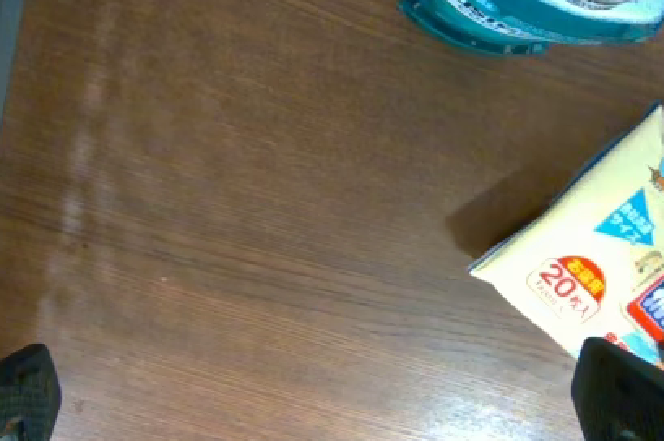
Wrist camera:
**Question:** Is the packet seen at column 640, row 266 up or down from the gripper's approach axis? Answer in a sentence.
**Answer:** Move down.

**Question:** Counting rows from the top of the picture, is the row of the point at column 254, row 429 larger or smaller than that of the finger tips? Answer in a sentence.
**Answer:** The row number is larger for the point at column 254, row 429.

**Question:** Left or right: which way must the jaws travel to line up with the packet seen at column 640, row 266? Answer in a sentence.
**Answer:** It's right for the packet seen at column 640, row 266.

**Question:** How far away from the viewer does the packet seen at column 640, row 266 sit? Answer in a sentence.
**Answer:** I'd estimate 28.4 centimetres.

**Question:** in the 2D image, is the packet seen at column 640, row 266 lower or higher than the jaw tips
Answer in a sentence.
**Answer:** In the 2D image, the packet seen at column 640, row 266 appears higher than the jaw tips.

